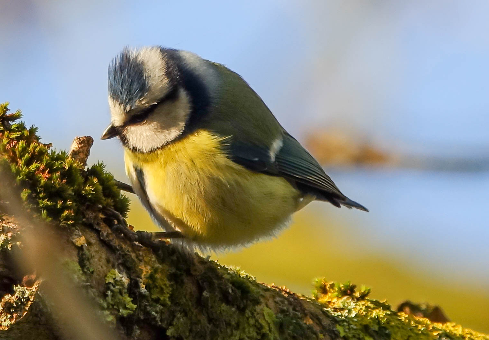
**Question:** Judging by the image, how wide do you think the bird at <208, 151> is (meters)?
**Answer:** Approximately 0.048 m.

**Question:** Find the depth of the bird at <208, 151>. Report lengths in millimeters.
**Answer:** I'd estimate 208 mm.

